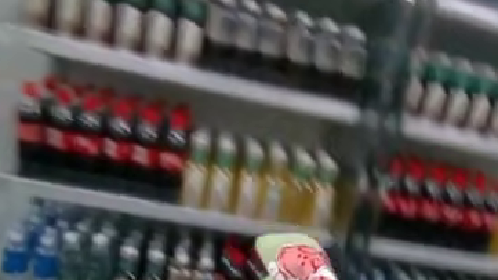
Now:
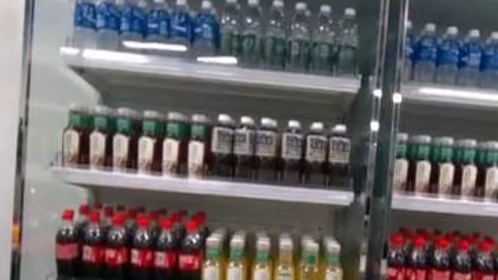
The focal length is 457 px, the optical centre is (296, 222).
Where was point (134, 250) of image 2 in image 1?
[109, 140]
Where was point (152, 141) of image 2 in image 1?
[136, 13]
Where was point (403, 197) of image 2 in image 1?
[409, 122]
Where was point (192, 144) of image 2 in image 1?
[184, 24]
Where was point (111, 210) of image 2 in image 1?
[80, 88]
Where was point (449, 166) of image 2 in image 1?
[461, 95]
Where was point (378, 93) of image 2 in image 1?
out of view
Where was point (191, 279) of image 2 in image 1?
[172, 180]
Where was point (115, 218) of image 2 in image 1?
[86, 100]
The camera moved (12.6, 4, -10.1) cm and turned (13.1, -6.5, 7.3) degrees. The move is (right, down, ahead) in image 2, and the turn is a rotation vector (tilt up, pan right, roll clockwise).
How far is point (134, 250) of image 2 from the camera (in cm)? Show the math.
Match in image 1: (109, 140)
Lens distortion: small
Without the rotation = (109, 140) rotated by (-13.1, 6.5, -7.3) degrees = (167, 266)
Shift in x = 167 - 134 = 33 px
Pixels from centre = 167 - 296 = -129 px
Depth = (focal length · move right - pixels from centre · move ahead) / shift = (457 · 12.6 - (-129) · (-10.1)) / 33 = (5758.2 - 1302.9) / 33 = 4455.3 / 33 = 135.0 cm
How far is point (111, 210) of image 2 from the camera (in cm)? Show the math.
Match in image 1: (80, 88)
Lens distortion: small
Without the rotation = (80, 88) rotated by (-13.1, 6.5, -7.3) degrees = (139, 222)
Shift in x = 139 - 111 = 28 px
Pixels from centre = 139 - 296 = -157 px
Depth = (focal length · move right - pixels from centre · move ahead) / shift = (457 · 12.6 - (-157) · (-10.1)) / 28 = (5758.2 - 1585.7) / 28 = 4172.5 / 28 = 149.0 cm
